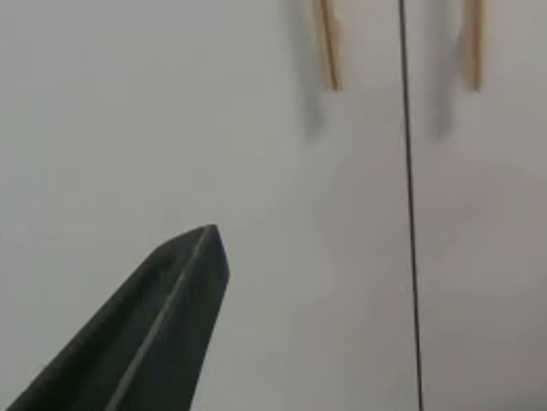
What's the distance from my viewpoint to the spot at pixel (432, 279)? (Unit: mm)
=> 502 millimeters.
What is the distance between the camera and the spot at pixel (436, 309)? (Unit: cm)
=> Around 52.1 centimeters.
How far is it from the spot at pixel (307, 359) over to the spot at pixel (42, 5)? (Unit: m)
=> Roughly 0.324 meters in a straight line.
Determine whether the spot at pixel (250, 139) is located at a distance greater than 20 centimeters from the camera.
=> yes
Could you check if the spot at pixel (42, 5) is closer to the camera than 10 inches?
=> no
